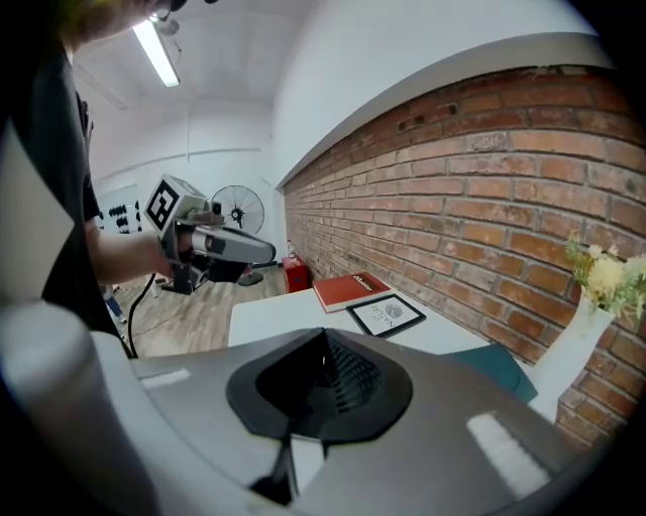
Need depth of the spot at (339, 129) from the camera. About 584 mm.
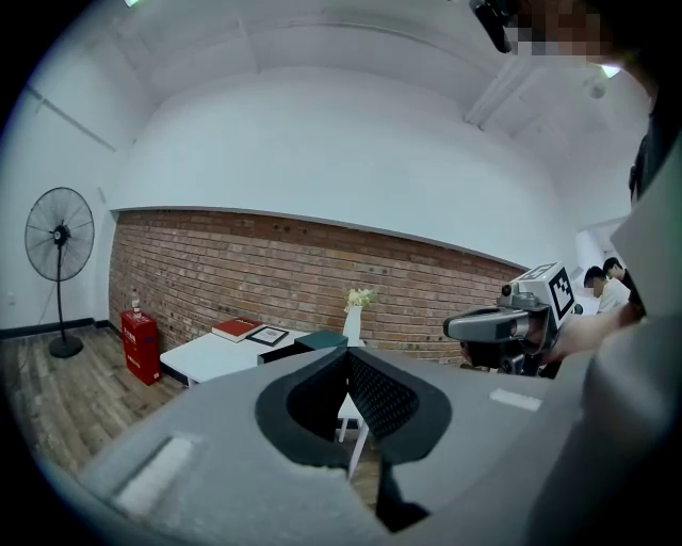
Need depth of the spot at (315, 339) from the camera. About 718 mm.
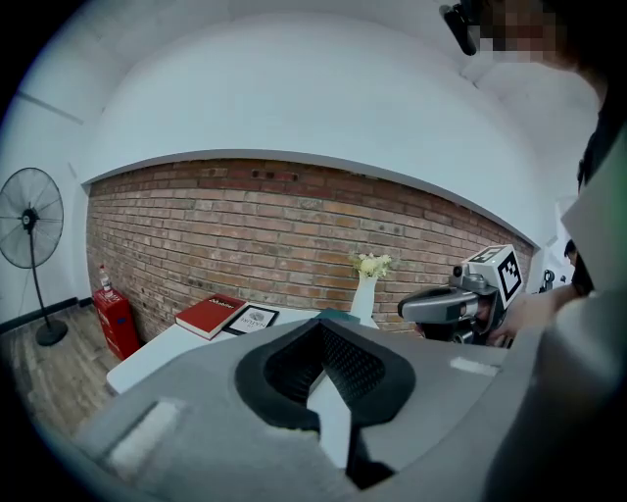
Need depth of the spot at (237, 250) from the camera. About 672 mm.
